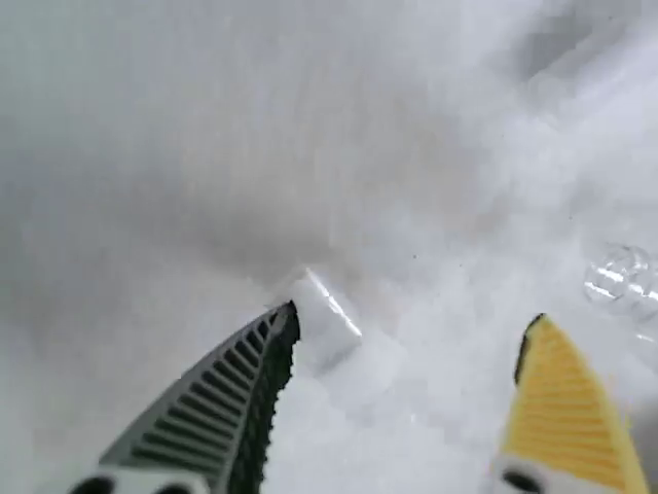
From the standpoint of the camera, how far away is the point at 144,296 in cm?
13.0

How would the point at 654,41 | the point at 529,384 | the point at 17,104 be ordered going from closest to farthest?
the point at 529,384 → the point at 17,104 → the point at 654,41

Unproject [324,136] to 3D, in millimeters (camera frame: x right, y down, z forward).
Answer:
(-2, -31, 130)

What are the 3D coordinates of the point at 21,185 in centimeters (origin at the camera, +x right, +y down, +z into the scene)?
(-8.0, -1.6, 12.0)

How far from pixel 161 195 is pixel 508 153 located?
100 mm

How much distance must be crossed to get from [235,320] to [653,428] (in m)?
0.148

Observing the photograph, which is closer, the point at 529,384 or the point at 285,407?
the point at 529,384

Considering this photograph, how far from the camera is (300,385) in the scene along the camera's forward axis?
141 millimetres

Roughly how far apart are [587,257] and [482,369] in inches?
1.91

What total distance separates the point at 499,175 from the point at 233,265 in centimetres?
8.2

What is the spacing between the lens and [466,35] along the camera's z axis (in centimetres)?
13.1

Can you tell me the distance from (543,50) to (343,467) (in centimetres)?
13.9

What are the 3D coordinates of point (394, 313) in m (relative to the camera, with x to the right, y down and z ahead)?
(0.020, 0.020, 0.142)

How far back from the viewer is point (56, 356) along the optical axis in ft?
0.423

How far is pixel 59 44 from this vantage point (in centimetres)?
11.7

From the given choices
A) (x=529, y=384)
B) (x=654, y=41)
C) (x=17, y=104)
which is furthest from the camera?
(x=654, y=41)

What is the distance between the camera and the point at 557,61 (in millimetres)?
136

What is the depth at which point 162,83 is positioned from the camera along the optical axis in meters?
0.122

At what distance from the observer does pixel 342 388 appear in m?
0.143

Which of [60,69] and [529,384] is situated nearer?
[529,384]

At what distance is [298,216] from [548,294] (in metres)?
0.083

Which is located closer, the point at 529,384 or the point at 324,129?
the point at 529,384

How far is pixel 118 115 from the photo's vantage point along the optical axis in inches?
4.78
